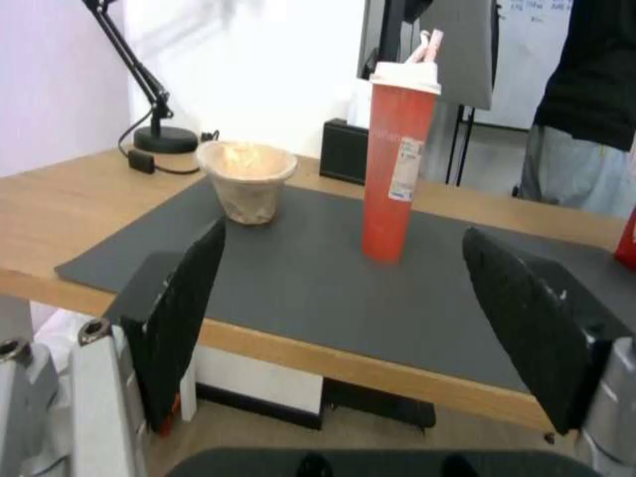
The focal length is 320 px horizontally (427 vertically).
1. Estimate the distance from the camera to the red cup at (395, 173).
396 mm.
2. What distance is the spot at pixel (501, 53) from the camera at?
2665 mm.
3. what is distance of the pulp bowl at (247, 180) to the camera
405 mm.
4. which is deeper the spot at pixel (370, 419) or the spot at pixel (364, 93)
The spot at pixel (370, 419).
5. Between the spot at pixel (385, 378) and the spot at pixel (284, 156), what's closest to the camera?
The spot at pixel (385, 378).
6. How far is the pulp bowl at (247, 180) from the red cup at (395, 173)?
185 mm.
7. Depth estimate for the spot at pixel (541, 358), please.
89 mm.
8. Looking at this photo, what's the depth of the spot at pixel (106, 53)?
925 mm.
